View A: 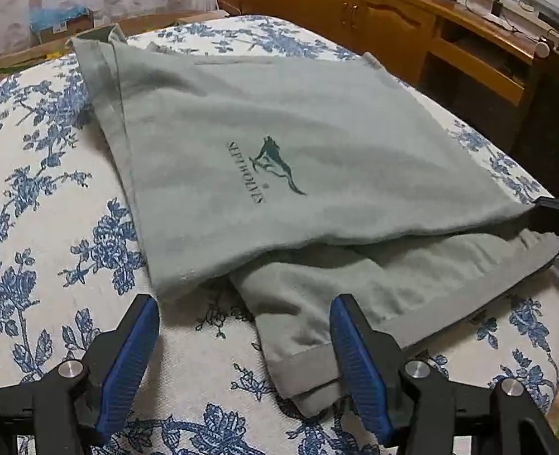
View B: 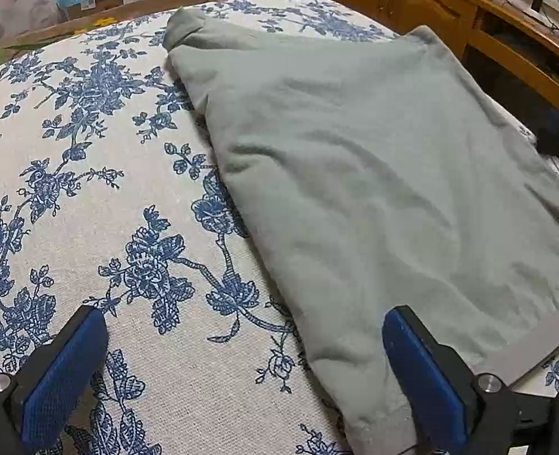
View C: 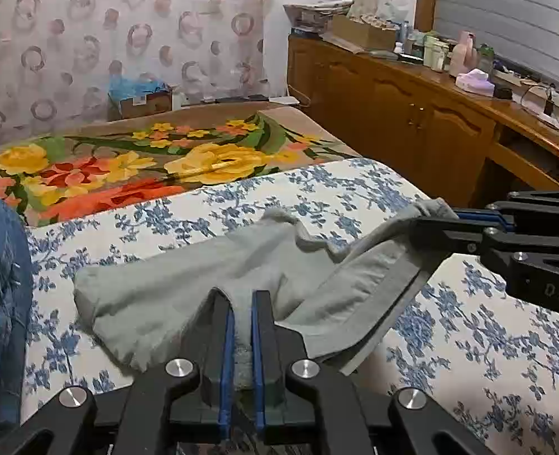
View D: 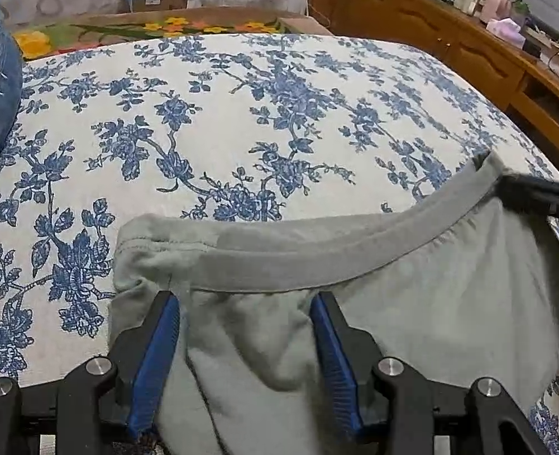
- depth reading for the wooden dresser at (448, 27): 45.5 in.
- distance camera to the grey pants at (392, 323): 5.3 in.
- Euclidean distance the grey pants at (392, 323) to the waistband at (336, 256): 1.5 in.
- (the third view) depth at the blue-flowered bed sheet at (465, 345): 10.0 in.
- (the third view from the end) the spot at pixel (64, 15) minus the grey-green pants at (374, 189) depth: 41.9 in.
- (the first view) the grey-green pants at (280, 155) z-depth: 6.7 in.
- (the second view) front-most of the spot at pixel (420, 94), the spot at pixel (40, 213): The spot at pixel (40, 213).
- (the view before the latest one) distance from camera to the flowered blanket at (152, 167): 38.8 in.
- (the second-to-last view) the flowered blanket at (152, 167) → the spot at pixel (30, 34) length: 49.5 in.
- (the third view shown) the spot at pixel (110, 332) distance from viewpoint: 8.5 in.
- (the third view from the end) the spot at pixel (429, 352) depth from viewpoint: 3.4 in.
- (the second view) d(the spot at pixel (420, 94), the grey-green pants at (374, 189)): 4.3 in.
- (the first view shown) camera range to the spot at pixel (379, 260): 5.8 in.
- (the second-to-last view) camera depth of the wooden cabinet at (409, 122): 57.3 in.
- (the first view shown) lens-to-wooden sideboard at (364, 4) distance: 45.4 in.
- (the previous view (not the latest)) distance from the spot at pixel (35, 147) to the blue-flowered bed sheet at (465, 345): 52.0 in.
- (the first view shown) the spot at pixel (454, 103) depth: 53.2 in.
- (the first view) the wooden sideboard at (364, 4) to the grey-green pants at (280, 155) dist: 53.1 in.
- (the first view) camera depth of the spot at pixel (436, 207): 6.7 in.
